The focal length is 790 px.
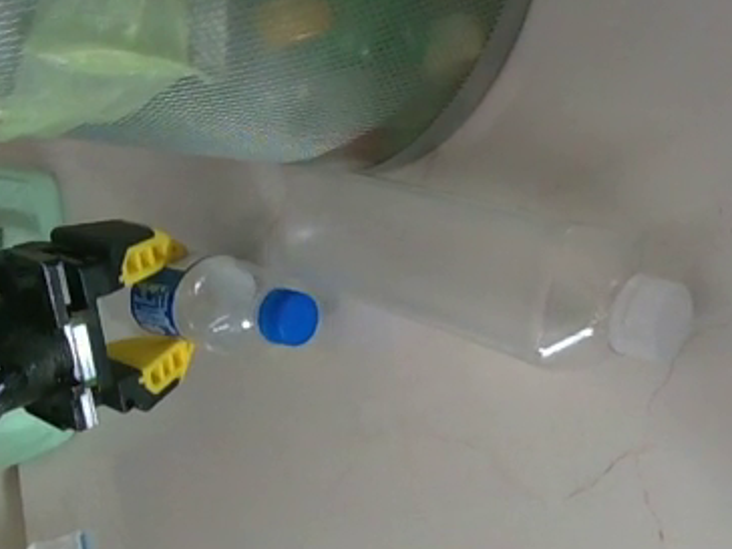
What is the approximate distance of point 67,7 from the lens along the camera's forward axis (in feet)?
0.797

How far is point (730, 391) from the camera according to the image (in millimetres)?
282

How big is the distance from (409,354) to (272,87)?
0.158 m

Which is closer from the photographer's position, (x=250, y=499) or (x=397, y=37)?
(x=397, y=37)

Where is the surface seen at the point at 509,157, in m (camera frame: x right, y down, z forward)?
(0.068, -0.054, 0.369)

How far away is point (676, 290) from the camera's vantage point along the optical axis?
27.2cm

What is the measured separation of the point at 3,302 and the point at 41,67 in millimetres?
197

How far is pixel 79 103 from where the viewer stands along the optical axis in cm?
28.0

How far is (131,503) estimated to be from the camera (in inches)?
24.57

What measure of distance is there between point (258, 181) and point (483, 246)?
245mm

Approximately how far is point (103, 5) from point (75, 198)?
51.0 centimetres

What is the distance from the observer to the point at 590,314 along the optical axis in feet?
0.919

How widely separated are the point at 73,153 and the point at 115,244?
33.8cm

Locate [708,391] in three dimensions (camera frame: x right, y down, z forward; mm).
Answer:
(132, 44, 288)

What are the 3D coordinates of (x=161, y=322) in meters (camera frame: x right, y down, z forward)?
(-0.113, 0.028, 0.455)

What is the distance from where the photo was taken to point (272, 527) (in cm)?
49.0

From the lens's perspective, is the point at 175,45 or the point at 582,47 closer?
the point at 175,45

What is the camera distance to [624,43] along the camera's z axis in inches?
12.89

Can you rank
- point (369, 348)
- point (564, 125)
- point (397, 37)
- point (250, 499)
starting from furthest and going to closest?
point (250, 499)
point (369, 348)
point (564, 125)
point (397, 37)

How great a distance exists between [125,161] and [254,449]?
277 mm

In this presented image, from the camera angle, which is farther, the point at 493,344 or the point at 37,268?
the point at 37,268

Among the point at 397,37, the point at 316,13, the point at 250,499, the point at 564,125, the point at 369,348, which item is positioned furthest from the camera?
the point at 250,499

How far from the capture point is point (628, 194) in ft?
1.053
